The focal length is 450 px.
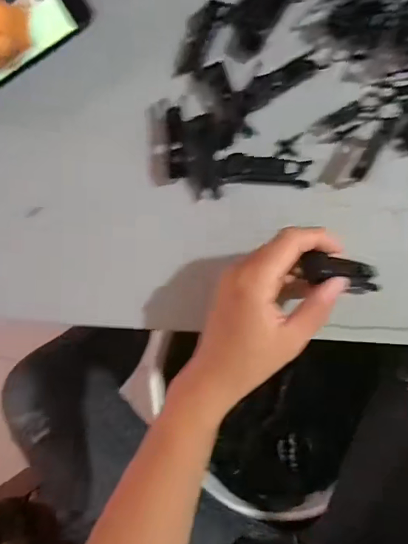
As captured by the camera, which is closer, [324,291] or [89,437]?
[324,291]

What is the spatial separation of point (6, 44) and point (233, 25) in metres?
0.186

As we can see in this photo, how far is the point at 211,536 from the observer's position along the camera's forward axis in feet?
1.476

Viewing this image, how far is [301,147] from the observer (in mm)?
345

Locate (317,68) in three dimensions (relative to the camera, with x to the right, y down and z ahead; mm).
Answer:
(86, -154, 348)

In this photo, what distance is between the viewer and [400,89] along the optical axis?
1.107 ft

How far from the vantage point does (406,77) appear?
338 mm

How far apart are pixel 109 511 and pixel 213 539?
0.637ft

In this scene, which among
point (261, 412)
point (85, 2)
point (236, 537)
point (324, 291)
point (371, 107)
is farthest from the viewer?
point (261, 412)

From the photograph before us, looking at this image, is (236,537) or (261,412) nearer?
(236,537)

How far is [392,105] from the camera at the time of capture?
33.6 cm

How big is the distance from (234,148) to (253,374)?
17.1 cm

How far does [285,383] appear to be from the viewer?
0.529 m

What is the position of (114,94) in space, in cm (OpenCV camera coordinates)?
(-8.2, -16.0, 41.0)

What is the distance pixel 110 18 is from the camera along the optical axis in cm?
39.1

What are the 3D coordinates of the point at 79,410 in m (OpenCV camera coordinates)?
(-0.141, 0.158, 0.501)

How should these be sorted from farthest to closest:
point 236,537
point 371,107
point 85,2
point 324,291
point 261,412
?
point 261,412 > point 236,537 > point 85,2 > point 371,107 > point 324,291

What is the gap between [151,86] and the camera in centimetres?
41.5

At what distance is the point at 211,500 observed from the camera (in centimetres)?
48.5

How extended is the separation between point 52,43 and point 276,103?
0.196 metres

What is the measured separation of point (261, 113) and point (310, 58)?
5.4cm

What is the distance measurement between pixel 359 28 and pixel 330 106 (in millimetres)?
63

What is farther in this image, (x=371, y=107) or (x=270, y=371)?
(x=371, y=107)
